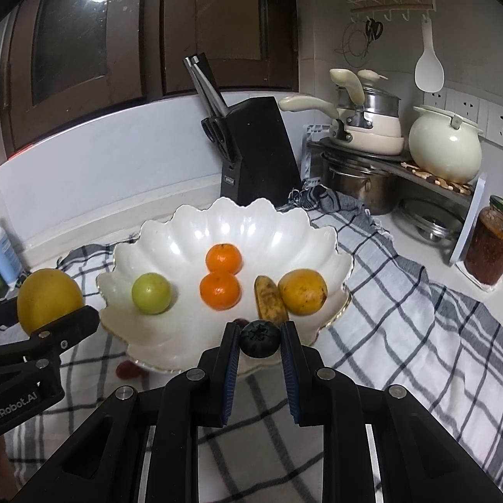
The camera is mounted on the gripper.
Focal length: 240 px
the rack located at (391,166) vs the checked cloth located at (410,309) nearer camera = checked cloth
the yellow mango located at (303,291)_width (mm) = 47
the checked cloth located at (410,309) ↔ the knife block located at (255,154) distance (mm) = 356
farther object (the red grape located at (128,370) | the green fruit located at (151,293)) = green fruit
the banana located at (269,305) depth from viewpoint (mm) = 242
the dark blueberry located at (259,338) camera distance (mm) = 115
